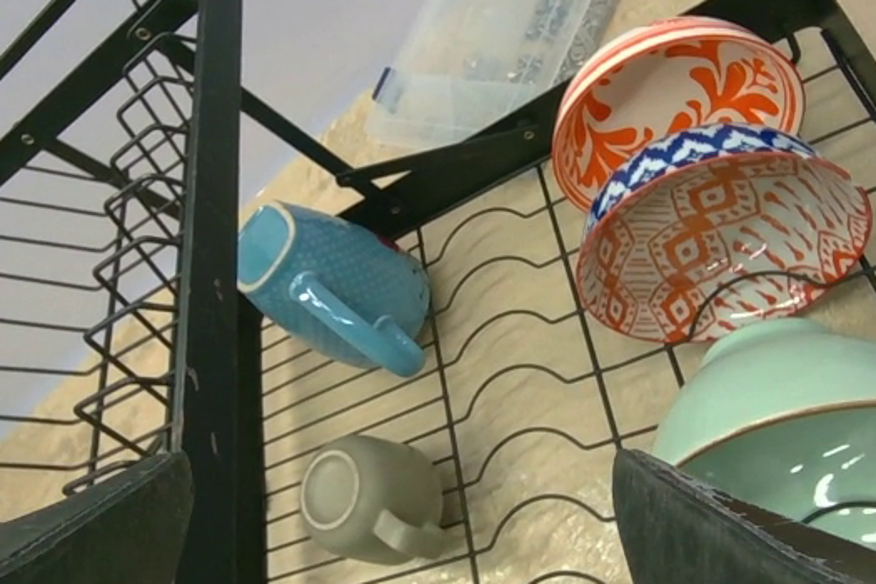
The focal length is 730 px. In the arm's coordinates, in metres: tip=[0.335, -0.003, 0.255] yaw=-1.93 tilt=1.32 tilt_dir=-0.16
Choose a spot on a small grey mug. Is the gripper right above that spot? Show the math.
Small grey mug: at (371, 488)
Spot straight below the gripper: (727, 574)
Error right in the image ≈ -0.144 m
Error up in the image ≈ 0.047 m
Image right, in the arm's axes = (cos(yaw), sin(yaw)) = (cos(-1.93), sin(-1.93)) = (-0.352, -0.936)
Image up, in the arm's axes = (-sin(yaw), cos(yaw)) = (0.936, -0.352)
Move = error right × image right + error up × image up = -0.144 × (-0.352, -0.936) + 0.047 × (0.936, -0.352) = (0.095, 0.118) m
New position = tip + move = (0.335, -0.003) + (0.095, 0.118) = (0.430, 0.115) m
Length of the move = √(0.095² + 0.118²) = 0.151 m
Lined up (within 0.02 m)? 0.151 ≥ 0.02, so no
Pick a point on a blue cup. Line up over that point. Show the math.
Blue cup: at (337, 287)
Spot straight below the gripper: (727, 574)
Error right in the image ≈ -0.148 m
Error up in the image ≈ 0.152 m
Image right, in the arm's axes = (cos(yaw), sin(yaw)) = (cos(-1.93), sin(-1.93)) = (-0.352, -0.936)
Image up, in the arm's axes = (-sin(yaw), cos(yaw)) = (0.936, -0.352)
Move = error right × image right + error up × image up = -0.148 × (-0.352, -0.936) + 0.152 × (0.936, -0.352) = (0.194, 0.085) m
New position = tip + move = (0.335, -0.003) + (0.194, 0.085) = (0.529, 0.082) m
Length of the move = √(0.194² + 0.085²) = 0.212 m
Lined up already (within 0.02 m)? 0.212 ≥ 0.02, so no
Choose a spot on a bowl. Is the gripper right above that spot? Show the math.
Bowl: at (686, 72)
Spot straight below the gripper: (727, 574)
Error right in the image ≈ 0.043 m (as if seen from straight overhead; perspective puts the point's pixel left of the landing spot)
Error up in the image ≈ 0.227 m
Image right, in the arm's axes = (cos(yaw), sin(yaw)) = (cos(-1.93), sin(-1.93)) = (-0.352, -0.936)
Image up, in the arm's axes = (-sin(yaw), cos(yaw)) = (0.936, -0.352)
Move = error right × image right + error up × image up = 0.043 × (-0.352, -0.936) + 0.227 × (0.936, -0.352) = (0.197, -0.120) m
New position = tip + move = (0.335, -0.003) + (0.197, -0.120) = (0.532, -0.123) m
Length of the move = √(0.197² + (-0.120)²) = 0.231 m
Lined up (within 0.02 m)? 0.231 ≥ 0.02, so no
